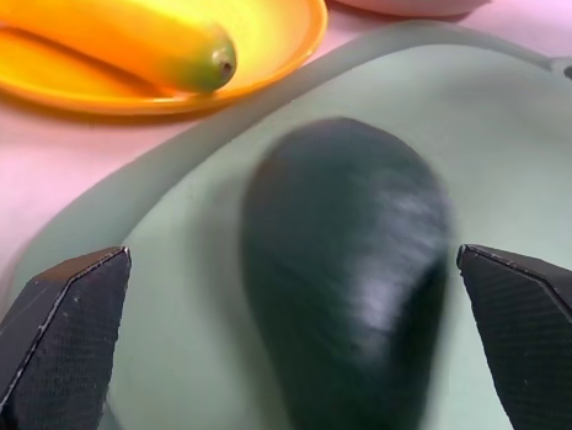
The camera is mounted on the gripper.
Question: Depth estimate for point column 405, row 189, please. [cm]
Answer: Approximately 12.8 cm.

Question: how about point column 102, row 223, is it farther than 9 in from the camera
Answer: No.

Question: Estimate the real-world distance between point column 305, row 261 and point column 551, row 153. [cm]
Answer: Approximately 17.3 cm.

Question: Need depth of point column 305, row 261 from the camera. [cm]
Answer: Approximately 10.9 cm.

